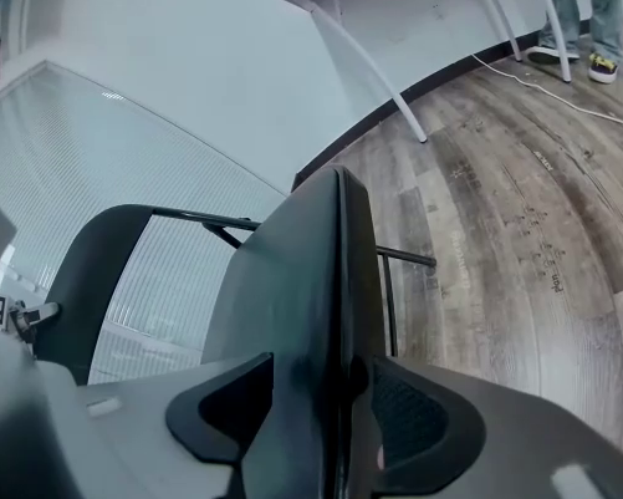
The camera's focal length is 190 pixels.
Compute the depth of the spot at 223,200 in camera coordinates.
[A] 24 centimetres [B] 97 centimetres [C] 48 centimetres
[B]
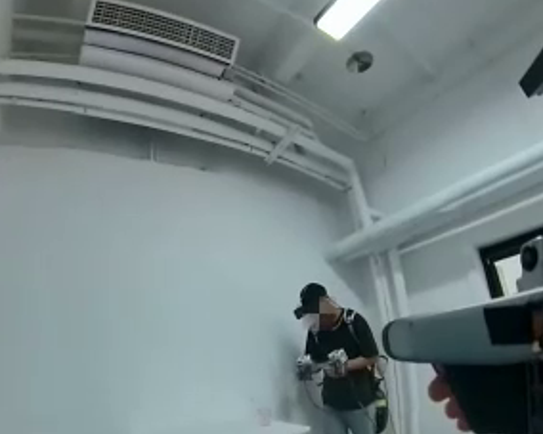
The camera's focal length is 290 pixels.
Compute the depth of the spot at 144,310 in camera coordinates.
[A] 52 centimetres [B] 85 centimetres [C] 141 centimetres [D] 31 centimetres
[C]
